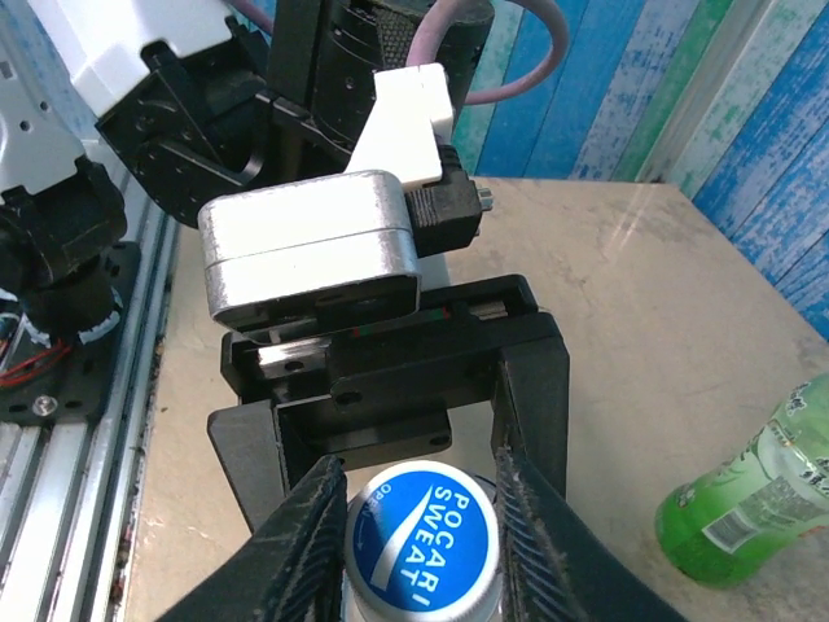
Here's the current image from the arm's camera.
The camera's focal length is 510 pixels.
(1) After swapping the silver housing at pixel (311, 246) with the green bottle at pixel (751, 499), is the silver housing at pixel (311, 246) on the right or left side of the green bottle at pixel (751, 499), as seen by the camera?
Solution: right
(2) To pan the camera from the silver housing at pixel (311, 246) toward the green bottle at pixel (751, 499), which way should it turn, right or left?
Solution: right
(3) Would the silver housing at pixel (311, 246) need a longer hook than the green bottle at pixel (751, 499) to pull it in to the camera?
Solution: no
(4) If I tell someone to run a cable straight from the camera to one object, which needs less cable, the silver housing at pixel (311, 246) or the green bottle at pixel (751, 499)?
Solution: the silver housing
